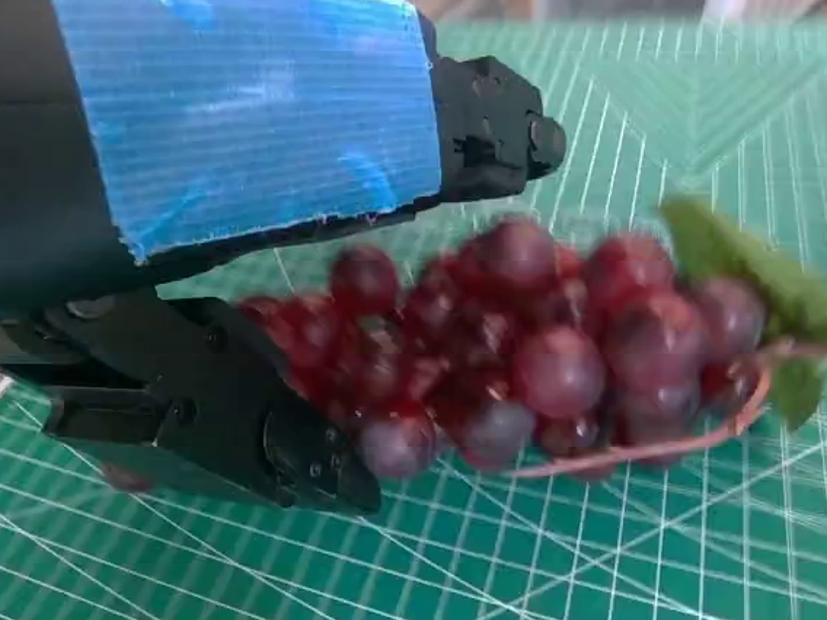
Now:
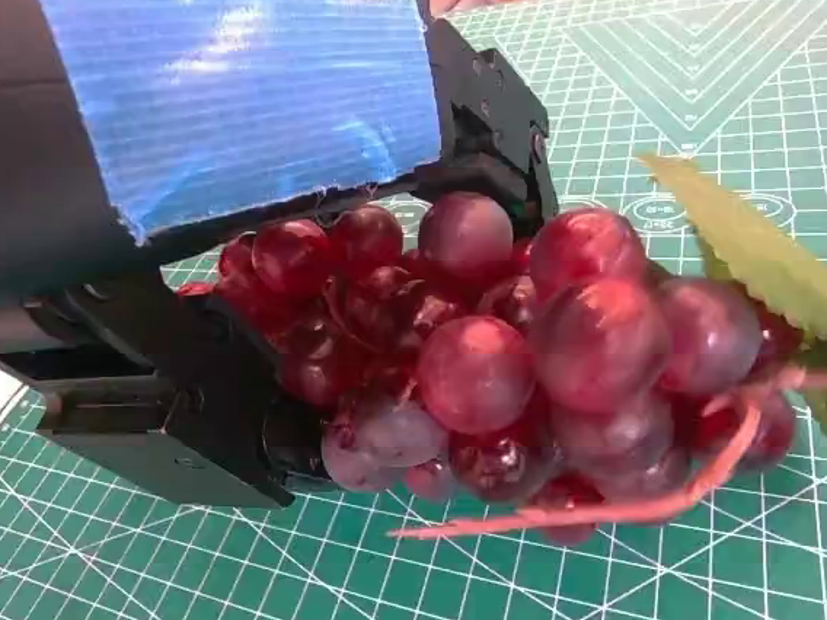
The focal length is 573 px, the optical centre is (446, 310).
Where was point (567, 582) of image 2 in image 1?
[586, 528]
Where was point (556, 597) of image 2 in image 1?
[578, 540]
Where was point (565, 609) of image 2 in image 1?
[585, 551]
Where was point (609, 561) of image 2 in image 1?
[622, 513]
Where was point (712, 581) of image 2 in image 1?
[707, 531]
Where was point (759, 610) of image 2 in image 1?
[744, 554]
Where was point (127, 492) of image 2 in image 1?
hidden
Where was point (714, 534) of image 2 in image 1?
[708, 495]
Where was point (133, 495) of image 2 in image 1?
hidden
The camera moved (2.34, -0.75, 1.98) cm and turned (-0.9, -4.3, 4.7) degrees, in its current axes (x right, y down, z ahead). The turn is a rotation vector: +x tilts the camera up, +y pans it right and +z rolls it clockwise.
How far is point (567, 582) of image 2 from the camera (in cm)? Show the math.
Match in image 1: (586, 528)
Lens distortion: small
With the camera's turn undone = (586, 528) rotated by (0.9, 4.3, -4.7) degrees = (649, 508)
Parallax in x = 649 - 567 = 82 px
Pixels from centre = 649 - 446 = 203 px
Depth = (focal length * move right - pixels from centre * move ahead) / parallax = (573 * 2.34 - 203 * 1.98) / 82 = (1340.82 - 401.94) / 82 = 938.88 / 82 = 11.4 cm
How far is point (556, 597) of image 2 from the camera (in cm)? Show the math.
Match in image 1: (578, 540)
Lens distortion: small
With the camera's turn undone = (578, 540) rotated by (0.9, 4.3, -4.7) degrees = (642, 521)
Parallax in x = 642 - 556 = 86 px
Pixels from centre = 642 - 446 = 196 px
Depth = (focal length * move right - pixels from centre * move ahead) / parallax = (573 * 2.34 - 196 * 1.98) / 86 = (1340.82 - 388.08) / 86 = 952.74 / 86 = 11.1 cm
